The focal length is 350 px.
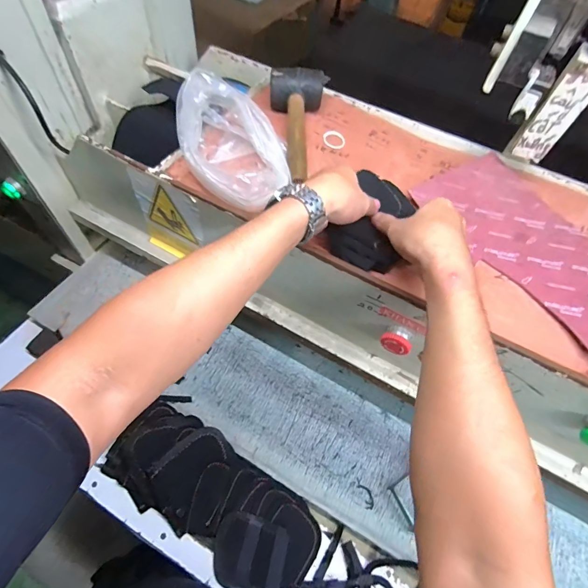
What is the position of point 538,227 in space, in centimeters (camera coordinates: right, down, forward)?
(33.7, -9.1, 50.0)

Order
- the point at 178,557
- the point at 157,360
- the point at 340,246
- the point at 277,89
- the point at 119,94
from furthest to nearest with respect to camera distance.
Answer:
the point at 119,94 > the point at 277,89 > the point at 178,557 > the point at 340,246 > the point at 157,360

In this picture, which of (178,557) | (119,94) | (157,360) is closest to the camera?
(157,360)

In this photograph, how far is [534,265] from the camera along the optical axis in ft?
1.521

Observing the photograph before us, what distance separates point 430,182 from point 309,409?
1.358ft

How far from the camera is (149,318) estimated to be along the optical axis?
0.259m

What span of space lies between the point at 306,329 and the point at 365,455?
23.3 centimetres

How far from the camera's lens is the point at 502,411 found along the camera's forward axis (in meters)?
0.275

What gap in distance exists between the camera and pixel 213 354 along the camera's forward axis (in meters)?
0.652

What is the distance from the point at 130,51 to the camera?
1.991 feet

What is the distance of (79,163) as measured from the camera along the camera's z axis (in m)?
0.586

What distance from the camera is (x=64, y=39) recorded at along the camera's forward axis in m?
0.516

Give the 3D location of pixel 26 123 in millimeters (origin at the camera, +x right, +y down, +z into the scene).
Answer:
(-417, -265, 542)

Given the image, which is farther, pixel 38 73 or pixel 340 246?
pixel 38 73

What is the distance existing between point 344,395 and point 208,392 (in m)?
0.245

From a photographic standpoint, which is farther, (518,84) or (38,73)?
(38,73)

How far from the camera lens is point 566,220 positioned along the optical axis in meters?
0.514

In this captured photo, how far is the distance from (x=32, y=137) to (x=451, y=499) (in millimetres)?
737

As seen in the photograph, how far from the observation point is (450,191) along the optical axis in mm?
517

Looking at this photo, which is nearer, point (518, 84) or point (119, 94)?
point (518, 84)

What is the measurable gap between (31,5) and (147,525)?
75.2 centimetres

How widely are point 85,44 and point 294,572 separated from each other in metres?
0.852

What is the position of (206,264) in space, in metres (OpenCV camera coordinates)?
(-0.073, -0.024, 0.289)
